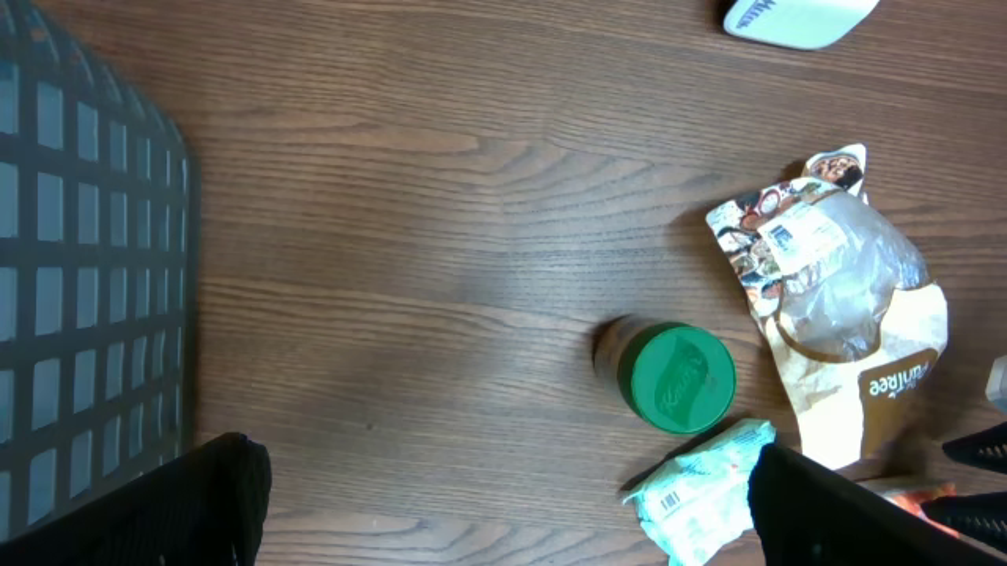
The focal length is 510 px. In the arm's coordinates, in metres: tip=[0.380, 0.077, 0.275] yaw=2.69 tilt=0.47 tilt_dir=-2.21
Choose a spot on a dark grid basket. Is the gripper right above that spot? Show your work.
Dark grid basket: at (99, 187)
Where the gripper would land: (467, 331)
Gap right in the picture: about -0.165 m
Gap up in the picture: about 0.074 m
Picture right, in the arm's axes = (cos(yaw), sin(yaw)) = (cos(2.69), sin(2.69)) = (-0.900, 0.436)
Picture up, in the arm's axes = (-sin(yaw), cos(yaw)) = (-0.436, -0.900)
Move = gap right * picture right + gap up * picture up = -0.165 * (-0.900, 0.436) + 0.074 * (-0.436, -0.900) = (0.116, -0.139) m
New position = tip + move = (0.380, 0.077) + (0.116, -0.139) = (0.496, -0.062) m
Length of the move = sqrt(0.116^2 + (-0.139)^2) = 0.181 m
Lined up (within 0.02 m)? 0.181 >= 0.02, so no
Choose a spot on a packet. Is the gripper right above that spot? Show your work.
Packet: at (847, 305)
Where the gripper would land: (467, 331)
Gap right in the picture: about 0.266 m
Gap up in the picture: about 0.022 m
Picture right, in the arm's axes = (cos(yaw), sin(yaw)) = (cos(2.69), sin(2.69)) = (-0.900, 0.436)
Picture up, in the arm's axes = (-sin(yaw), cos(yaw)) = (-0.436, -0.900)
Move = gap right * picture right + gap up * picture up = 0.266 * (-0.900, 0.436) + 0.022 * (-0.436, -0.900) = (-0.249, 0.096) m
New position = tip + move = (0.380, 0.077) + (-0.249, 0.096) = (0.131, 0.173) m
Length of the move = sqrt((-0.249)^2 + 0.096^2) = 0.267 m
Lined up (within 0.02 m)? 0.267 >= 0.02, so no
